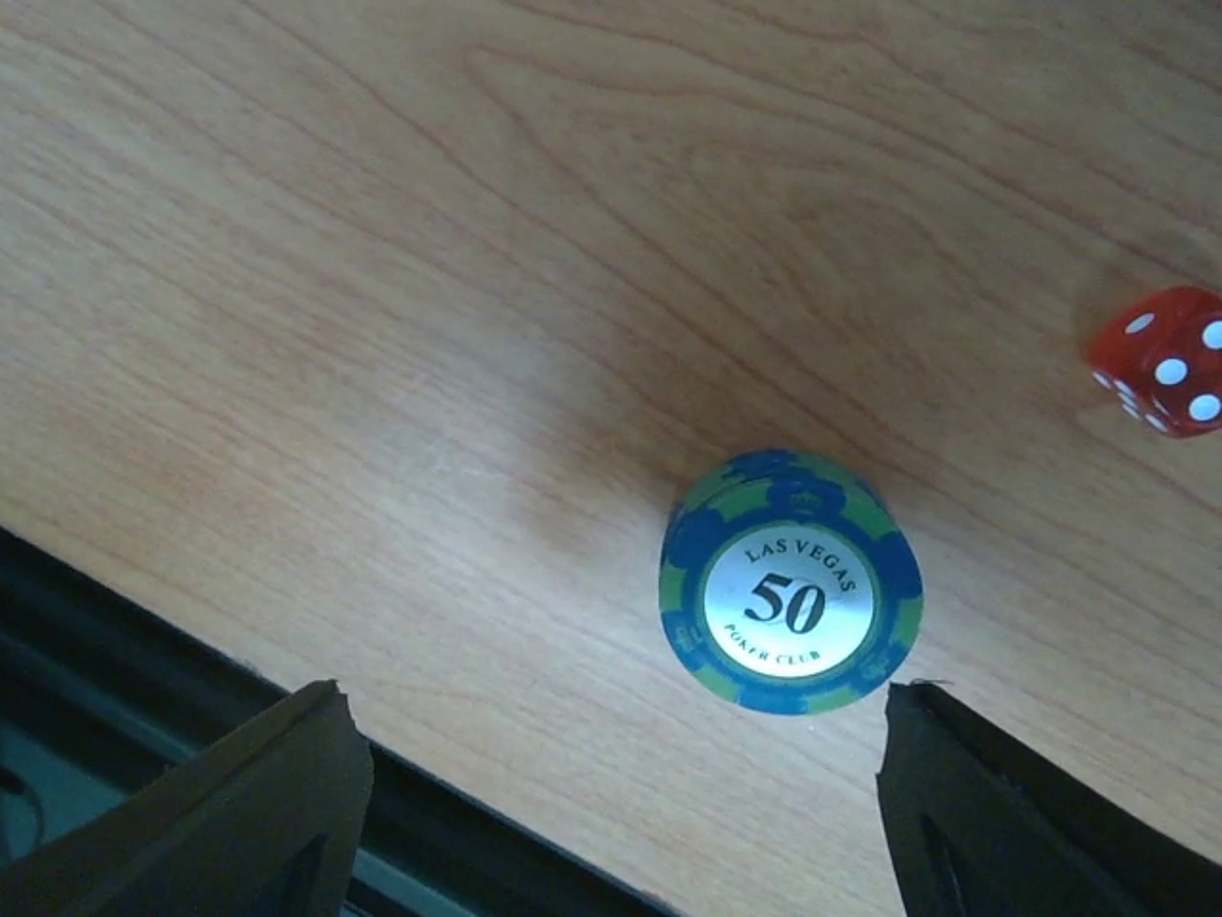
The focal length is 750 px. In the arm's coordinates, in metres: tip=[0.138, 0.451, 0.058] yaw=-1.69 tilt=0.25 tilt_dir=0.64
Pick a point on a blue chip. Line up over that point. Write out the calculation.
Blue chip: pixel (793, 604)
Spot straight below the gripper: (648, 627)
Offset right in the picture ~ 0.022 m
Offset up in the picture ~ 0.006 m
Picture right, in the arm's axes = (cos(yaw), sin(yaw)) = (cos(-1.69), sin(-1.69)) = (-0.119, -0.993)
Picture up, in the arm's axes = (-sin(yaw), cos(yaw)) = (0.993, -0.119)
Move = offset right * picture right + offset up * picture up = 0.022 * (-0.119, -0.993) + 0.006 * (0.993, -0.119) = (0.003, -0.023) m
Target = tip + move = (0.138, 0.451) + (0.003, -0.023) = (0.141, 0.428) m
Length of the move = sqrt(0.003**2 + (-0.023)**2) = 0.023 m
Lined up already (within 0.02 m)? 0.023 >= 0.02, so no
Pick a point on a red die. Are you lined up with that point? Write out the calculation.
Red die: pixel (1165, 362)
Spot straight below the gripper: (648, 627)
Offset right in the picture ~ 0.068 m
Offset up in the picture ~ 0.044 m
Picture right, in the arm's axes = (cos(yaw), sin(yaw)) = (cos(-1.69), sin(-1.69)) = (-0.119, -0.993)
Picture up, in the arm's axes = (-sin(yaw), cos(yaw)) = (0.993, -0.119)
Move = offset right * picture right + offset up * picture up = 0.068 * (-0.119, -0.993) + 0.044 * (0.993, -0.119) = (0.036, -0.073) m
Target = tip + move = (0.138, 0.451) + (0.036, -0.073) = (0.174, 0.378) m
Length of the move = sqrt(0.036**2 + (-0.073)**2) = 0.081 m
Lined up (within 0.02 m)? 0.081 >= 0.02, so no
